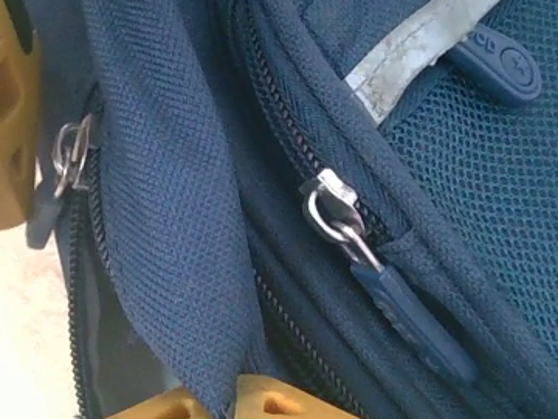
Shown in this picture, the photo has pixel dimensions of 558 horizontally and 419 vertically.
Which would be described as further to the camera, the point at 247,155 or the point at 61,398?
the point at 61,398

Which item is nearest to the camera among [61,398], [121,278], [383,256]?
[121,278]

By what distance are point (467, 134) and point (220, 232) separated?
5.4 centimetres

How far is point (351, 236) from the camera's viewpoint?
0.10 metres

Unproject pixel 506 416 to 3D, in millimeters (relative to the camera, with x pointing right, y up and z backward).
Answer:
(41, -37, -115)

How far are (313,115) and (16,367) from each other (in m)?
0.15

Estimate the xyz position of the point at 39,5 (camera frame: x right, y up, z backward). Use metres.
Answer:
(-0.053, 0.045, -0.130)

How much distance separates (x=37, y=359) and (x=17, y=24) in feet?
0.39

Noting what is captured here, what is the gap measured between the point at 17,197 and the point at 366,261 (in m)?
0.07

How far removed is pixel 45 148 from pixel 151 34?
0.05 m

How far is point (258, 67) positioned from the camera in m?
0.10

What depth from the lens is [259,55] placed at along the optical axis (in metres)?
0.10

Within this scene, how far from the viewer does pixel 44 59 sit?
0.13 m

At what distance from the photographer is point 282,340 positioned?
0.366 feet

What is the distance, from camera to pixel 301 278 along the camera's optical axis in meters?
0.11

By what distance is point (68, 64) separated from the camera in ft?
0.41

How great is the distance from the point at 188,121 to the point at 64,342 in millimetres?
137

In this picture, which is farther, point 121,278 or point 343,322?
point 343,322

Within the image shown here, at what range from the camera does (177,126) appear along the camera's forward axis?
0.09 meters

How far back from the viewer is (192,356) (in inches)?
3.19

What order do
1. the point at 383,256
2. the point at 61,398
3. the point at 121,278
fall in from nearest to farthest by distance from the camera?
the point at 121,278, the point at 383,256, the point at 61,398

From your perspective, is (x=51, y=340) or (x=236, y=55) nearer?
(x=236, y=55)

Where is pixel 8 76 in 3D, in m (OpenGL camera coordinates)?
(-0.053, 0.026, -0.115)
